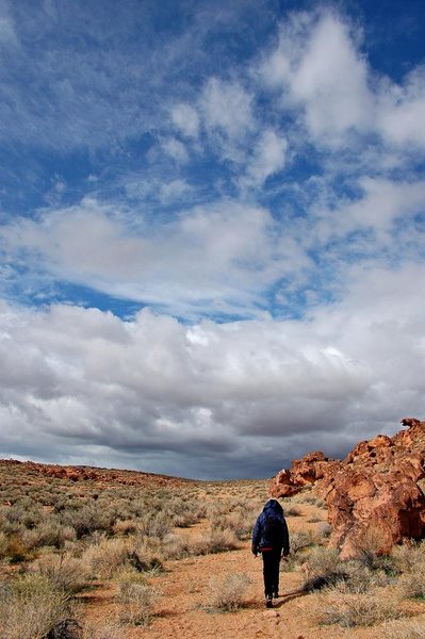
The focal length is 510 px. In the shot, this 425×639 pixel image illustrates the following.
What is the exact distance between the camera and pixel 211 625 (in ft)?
31.2

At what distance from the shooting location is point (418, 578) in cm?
1002

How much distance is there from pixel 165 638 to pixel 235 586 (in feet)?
8.16

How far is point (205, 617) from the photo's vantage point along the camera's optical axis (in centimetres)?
1012

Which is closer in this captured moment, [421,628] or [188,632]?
[421,628]

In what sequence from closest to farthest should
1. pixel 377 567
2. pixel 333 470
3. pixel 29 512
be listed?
pixel 377 567 < pixel 29 512 < pixel 333 470

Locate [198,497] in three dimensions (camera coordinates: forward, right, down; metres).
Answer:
(41.88, -1.15, 14.79)

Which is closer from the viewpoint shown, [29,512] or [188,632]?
[188,632]

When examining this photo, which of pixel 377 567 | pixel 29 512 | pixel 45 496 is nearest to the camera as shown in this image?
pixel 377 567

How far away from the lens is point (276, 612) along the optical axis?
9.88 metres

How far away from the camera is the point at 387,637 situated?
725 centimetres

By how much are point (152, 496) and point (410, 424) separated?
2318cm

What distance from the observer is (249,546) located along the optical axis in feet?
62.7

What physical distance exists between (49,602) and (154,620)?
3.33 m

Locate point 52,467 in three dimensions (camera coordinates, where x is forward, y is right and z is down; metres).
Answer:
(71.38, -22.57, 20.84)

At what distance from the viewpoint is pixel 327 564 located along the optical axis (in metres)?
12.3

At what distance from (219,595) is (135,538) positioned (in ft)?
30.2

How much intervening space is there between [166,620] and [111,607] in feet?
4.63

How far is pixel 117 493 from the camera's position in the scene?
131 feet

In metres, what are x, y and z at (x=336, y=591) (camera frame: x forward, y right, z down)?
(9.95, 2.43, 5.36)

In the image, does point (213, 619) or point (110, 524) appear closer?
point (213, 619)

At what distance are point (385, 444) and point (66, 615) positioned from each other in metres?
39.0

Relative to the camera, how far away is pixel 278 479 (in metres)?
40.6
